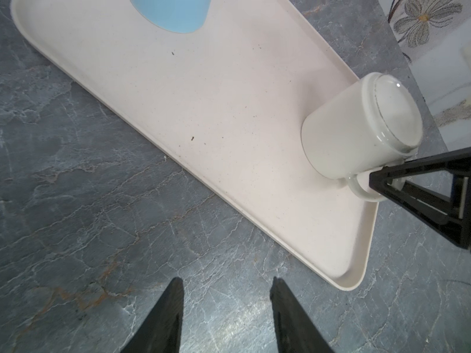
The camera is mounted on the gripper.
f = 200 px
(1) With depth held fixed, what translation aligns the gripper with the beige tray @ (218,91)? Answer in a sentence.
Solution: The in-plane displacement between the gripper axis and the beige tray amounts to 0.9 cm to the left and 6.8 cm up.
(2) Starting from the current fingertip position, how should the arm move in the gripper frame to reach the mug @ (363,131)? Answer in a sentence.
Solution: The TCP reaches the mug @ (363,131) after a tool-frame translation of 11.8 cm to the right, 4.2 cm up and 10.7 cm forward.
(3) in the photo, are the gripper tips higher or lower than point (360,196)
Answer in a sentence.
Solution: The gripper tips are lower in the photo.
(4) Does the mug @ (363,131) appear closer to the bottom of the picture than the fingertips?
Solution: No.
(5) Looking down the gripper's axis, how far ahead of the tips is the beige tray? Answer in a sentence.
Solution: Along the tool axis, the beige tray sits beyond the tool tip by 15.5 cm.
